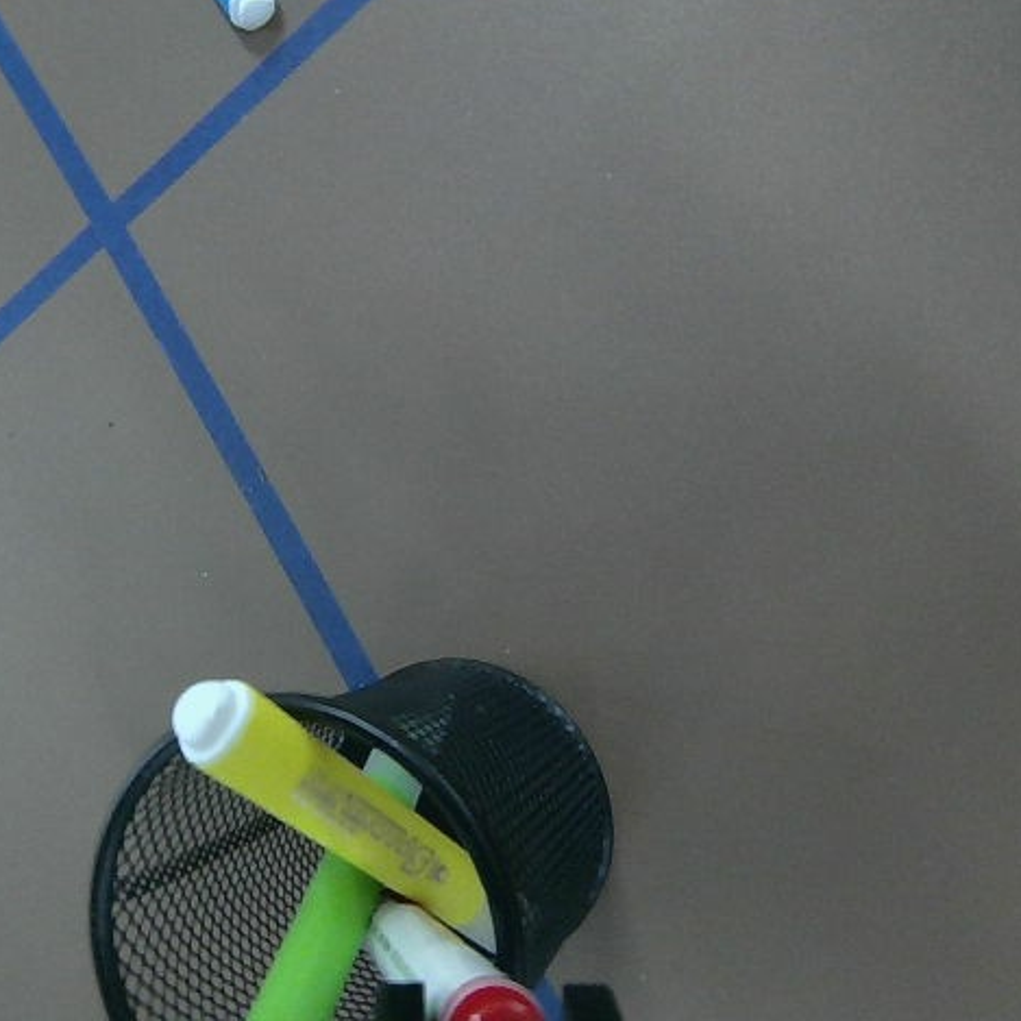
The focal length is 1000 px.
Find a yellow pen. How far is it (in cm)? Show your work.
Pixel: (238, 736)
Edge pixels: (322, 843), (367, 776)
Span in pixels = sqrt((367 - 322)**2 + (843 - 776)**2) = 81 px
Real span ~ 1.5 cm
Distance from the camera = focal length * real span / span in pixels = 1000 * 1.5 / 81 = 18.5 cm
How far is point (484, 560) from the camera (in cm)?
27.5
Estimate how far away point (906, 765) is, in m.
0.234
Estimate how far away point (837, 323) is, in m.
0.244
